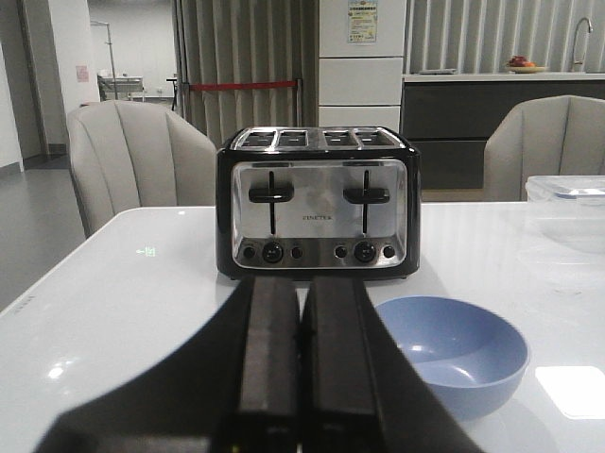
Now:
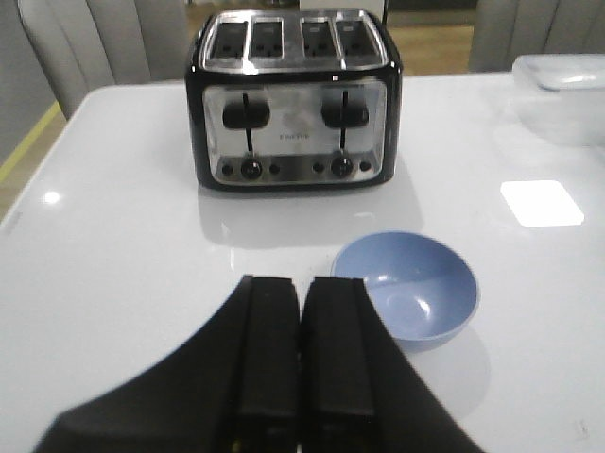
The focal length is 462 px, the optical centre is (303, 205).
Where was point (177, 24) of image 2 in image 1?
[208, 180]
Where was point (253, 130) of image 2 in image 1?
[277, 209]
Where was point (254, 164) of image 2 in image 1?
[276, 246]
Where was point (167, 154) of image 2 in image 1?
[188, 253]
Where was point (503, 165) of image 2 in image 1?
[534, 266]
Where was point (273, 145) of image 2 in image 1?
[296, 227]
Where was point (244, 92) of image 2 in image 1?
[270, 170]
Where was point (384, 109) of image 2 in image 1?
[404, 188]
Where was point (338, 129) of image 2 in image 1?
[361, 208]
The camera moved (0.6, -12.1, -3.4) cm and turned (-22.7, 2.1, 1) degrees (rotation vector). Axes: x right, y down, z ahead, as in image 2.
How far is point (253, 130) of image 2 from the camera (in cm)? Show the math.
Same point in image 1: (277, 209)
Lens distortion: small
With the camera's turn undone = (277, 209) rotated by (22.7, -2.1, -1) degrees = (255, 17)
Shift in y = 17 - 130 = -113 px
Pixels from centre = 17 - 205 = -188 px
Depth = (focal length · move down - pixels from centre · move ahead) / shift = (462 · (-12.1) - (-188) · (-3.4)) / (-113) = (-5590.2 - 639.2) / (-113) = -6229.4 / (-113) = 55.1 cm
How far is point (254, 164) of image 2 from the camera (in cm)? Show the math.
Same point in image 1: (276, 246)
Lens distortion: small
With the camera's turn undone = (276, 246) rotated by (22.7, -2.1, -1) degrees = (256, 59)
Shift in y = 59 - 164 = -105 px
Pixels from centre = 59 - 205 = -146 px
Depth = (focal length · move down - pixels from centre · move ahead) / shift = (462 · (-12.1) - (-146) · (-3.4)) / (-105) = (-5590.2 - 496.4) / (-105) = -6086.6 / (-105) = 58.0 cm
